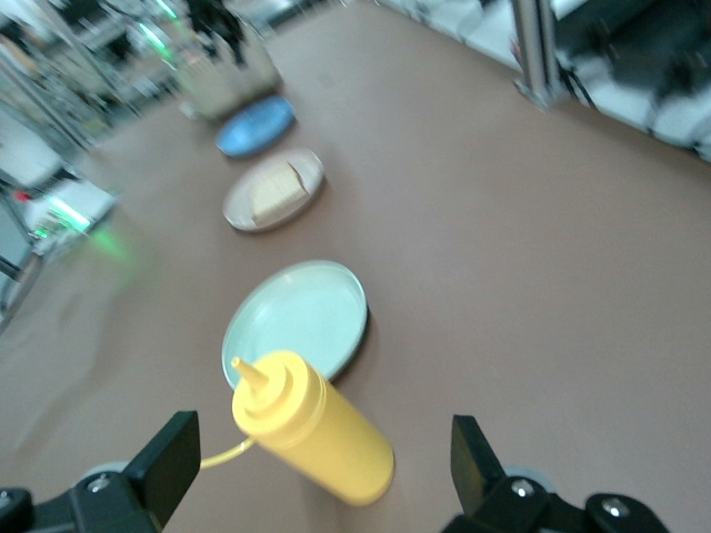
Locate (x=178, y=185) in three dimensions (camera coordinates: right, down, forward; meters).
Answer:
(-0.439, -0.201, 1.044)

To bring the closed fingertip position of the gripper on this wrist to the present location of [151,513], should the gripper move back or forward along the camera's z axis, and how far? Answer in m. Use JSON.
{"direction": "back", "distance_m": 0.050}

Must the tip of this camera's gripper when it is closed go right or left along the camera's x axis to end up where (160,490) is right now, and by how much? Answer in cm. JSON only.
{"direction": "left", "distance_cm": 4.5}

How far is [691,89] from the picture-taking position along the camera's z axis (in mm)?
529

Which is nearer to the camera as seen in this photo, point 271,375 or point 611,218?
point 271,375

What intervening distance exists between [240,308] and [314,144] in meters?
0.410

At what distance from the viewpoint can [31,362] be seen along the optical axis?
0.772m

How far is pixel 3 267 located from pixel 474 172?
111.1cm

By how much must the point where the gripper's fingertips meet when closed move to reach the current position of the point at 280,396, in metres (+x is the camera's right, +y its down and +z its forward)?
(-0.039, 0.022, 0.109)

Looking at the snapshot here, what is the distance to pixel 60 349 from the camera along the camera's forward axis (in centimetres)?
76.1

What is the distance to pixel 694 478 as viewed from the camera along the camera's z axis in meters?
0.299

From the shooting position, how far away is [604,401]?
0.353 m

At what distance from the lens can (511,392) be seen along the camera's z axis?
15.33 inches

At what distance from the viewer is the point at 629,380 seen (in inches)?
14.02

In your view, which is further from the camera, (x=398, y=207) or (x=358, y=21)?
(x=358, y=21)

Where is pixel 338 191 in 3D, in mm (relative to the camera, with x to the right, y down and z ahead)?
(-34, -131, 732)

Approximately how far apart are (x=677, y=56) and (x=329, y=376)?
57.1 centimetres

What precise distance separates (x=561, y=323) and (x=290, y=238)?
0.430 m

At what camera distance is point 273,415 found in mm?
275

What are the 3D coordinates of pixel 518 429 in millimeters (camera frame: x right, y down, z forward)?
(137, 138, 366)

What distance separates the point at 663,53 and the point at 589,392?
0.457m

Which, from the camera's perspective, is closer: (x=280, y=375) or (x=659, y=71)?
(x=280, y=375)

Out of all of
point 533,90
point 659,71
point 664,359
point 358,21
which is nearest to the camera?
point 664,359

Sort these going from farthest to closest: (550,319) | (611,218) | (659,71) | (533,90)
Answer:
(533,90)
(659,71)
(611,218)
(550,319)

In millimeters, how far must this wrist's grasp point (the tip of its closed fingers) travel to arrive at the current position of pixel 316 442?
146

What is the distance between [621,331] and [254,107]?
1070 millimetres

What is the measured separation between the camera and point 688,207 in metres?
0.441
